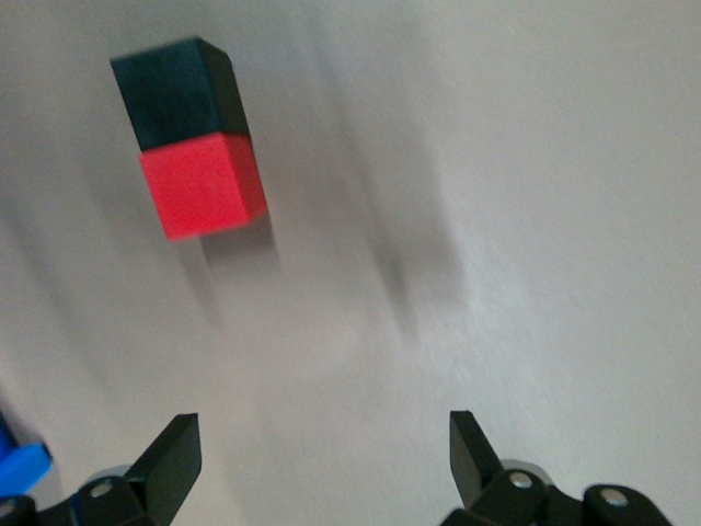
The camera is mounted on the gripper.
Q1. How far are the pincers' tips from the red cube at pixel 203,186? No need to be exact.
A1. It's 4 inches.

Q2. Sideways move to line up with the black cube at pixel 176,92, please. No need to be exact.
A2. Roughly 2 inches left.

